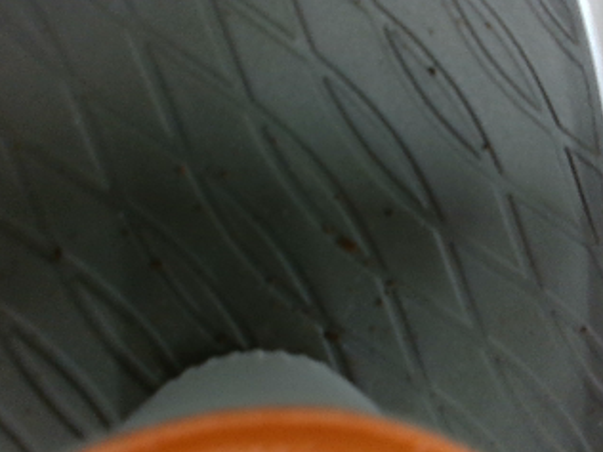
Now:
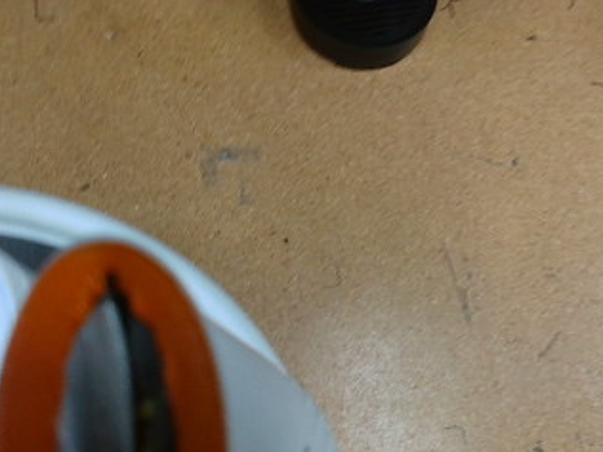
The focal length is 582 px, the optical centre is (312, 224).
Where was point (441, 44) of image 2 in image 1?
out of view
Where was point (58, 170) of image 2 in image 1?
out of view
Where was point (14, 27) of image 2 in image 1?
out of view
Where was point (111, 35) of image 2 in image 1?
out of view
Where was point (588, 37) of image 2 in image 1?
out of view
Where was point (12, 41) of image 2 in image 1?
out of view
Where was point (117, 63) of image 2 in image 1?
out of view
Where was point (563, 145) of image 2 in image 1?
out of view
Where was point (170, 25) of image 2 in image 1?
out of view
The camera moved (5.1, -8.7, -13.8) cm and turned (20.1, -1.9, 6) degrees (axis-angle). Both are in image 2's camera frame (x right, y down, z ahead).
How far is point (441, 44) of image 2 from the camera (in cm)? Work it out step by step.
Same point in image 1: out of view, so can't triangulate
Depth: about 49.1 cm
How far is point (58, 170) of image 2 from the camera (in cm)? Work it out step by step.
Same point in image 1: out of view, so can't triangulate
Depth: about 42.4 cm
